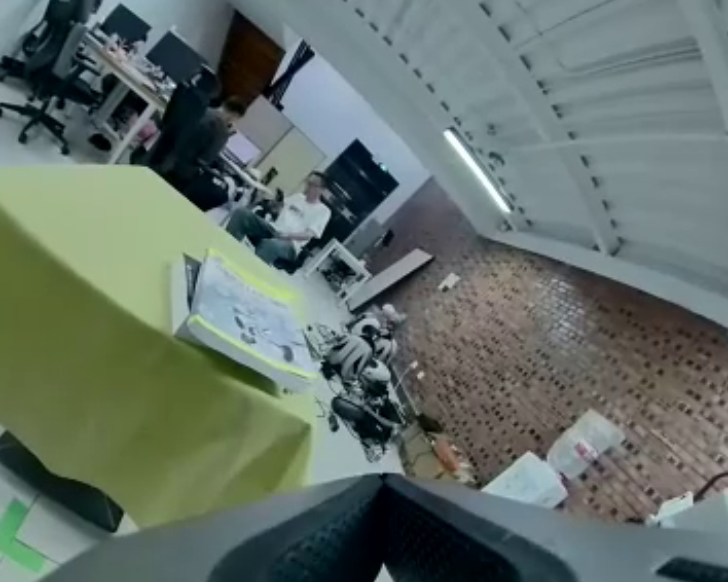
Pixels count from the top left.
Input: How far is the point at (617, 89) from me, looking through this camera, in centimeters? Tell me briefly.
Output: The camera sees the point at (617, 89) at a depth of 158.8 centimeters.
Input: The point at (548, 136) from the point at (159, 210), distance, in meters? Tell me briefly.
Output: The distance of the point at (548, 136) from the point at (159, 210) is about 2.944 meters.
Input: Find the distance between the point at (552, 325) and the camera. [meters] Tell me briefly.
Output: In camera coordinates, the point at (552, 325) has a depth of 2.801 meters.
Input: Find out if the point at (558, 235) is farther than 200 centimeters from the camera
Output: yes
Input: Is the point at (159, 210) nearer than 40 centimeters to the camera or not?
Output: no
